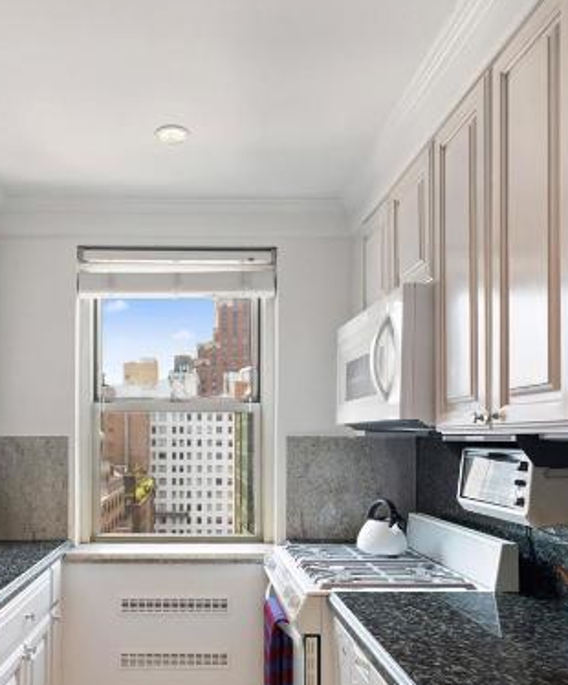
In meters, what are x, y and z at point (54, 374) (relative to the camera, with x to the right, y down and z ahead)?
(-1.05, 0.15, 3.39)

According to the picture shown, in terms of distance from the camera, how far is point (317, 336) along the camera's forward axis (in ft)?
11.6

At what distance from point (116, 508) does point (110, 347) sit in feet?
2.58

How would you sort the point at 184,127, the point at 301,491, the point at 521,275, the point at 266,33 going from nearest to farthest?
the point at 521,275
the point at 266,33
the point at 184,127
the point at 301,491

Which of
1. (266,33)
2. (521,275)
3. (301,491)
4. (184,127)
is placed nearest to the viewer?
(521,275)

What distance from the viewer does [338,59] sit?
2.34 meters

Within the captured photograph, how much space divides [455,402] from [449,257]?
41 cm

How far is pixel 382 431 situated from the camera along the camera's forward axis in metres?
3.20

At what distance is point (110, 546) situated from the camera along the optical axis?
11.0 feet

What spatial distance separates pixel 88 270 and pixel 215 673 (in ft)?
6.19

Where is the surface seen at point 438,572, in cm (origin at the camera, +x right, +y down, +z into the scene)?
(52, 79, 257)

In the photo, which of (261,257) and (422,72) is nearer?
(422,72)

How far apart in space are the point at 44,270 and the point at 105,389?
63cm

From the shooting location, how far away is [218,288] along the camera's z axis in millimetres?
3558

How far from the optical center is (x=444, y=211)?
2.30 m

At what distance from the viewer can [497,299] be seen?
1.87m

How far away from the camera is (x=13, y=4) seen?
6.42ft

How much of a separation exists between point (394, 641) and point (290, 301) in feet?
6.89

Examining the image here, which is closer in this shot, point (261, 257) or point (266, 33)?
point (266, 33)

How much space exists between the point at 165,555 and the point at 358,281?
1471 mm

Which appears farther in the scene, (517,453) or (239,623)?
(239,623)

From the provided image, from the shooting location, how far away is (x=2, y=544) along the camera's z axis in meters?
3.14

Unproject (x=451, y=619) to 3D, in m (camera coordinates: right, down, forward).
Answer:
(0.41, 0.69, 1.85)
